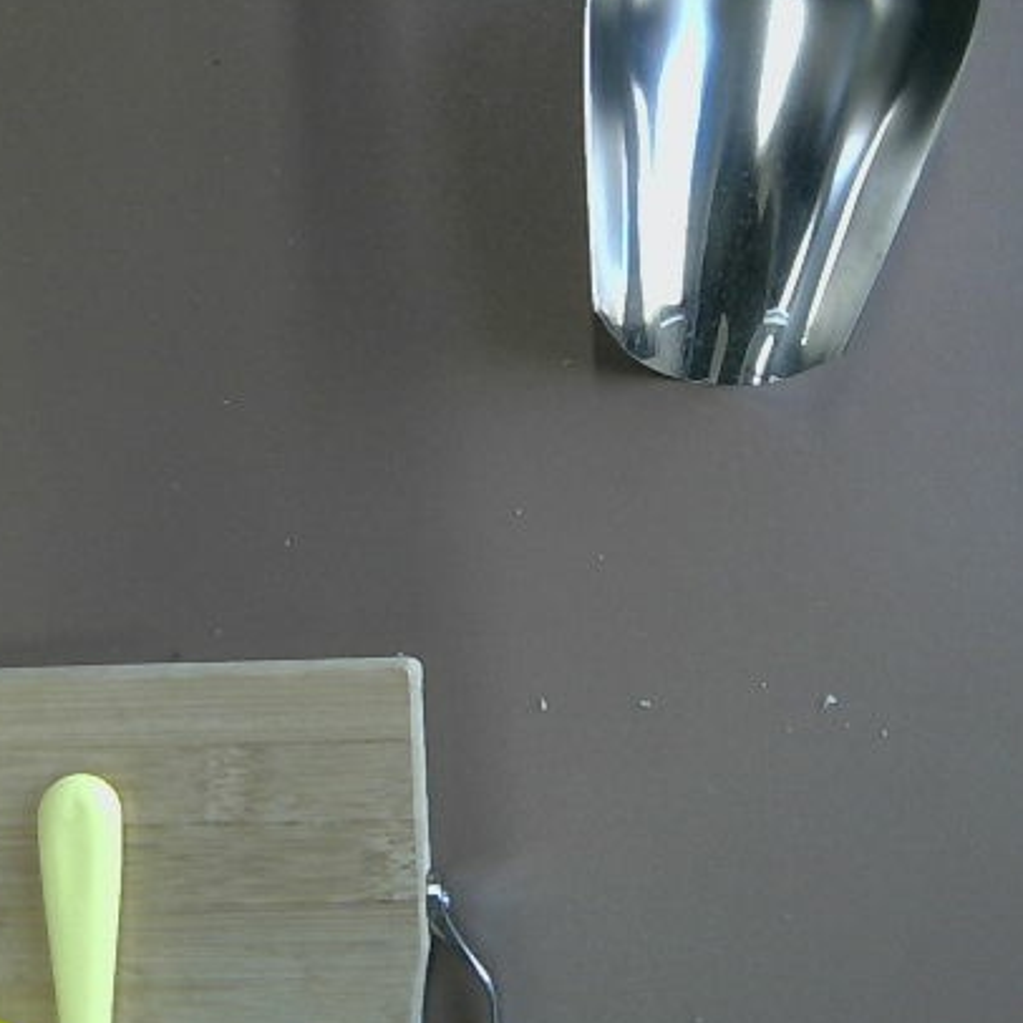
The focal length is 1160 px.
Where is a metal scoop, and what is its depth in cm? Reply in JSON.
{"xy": [782, 31], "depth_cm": 30.4}
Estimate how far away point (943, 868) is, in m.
0.330
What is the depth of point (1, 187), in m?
0.339
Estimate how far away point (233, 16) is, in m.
0.335
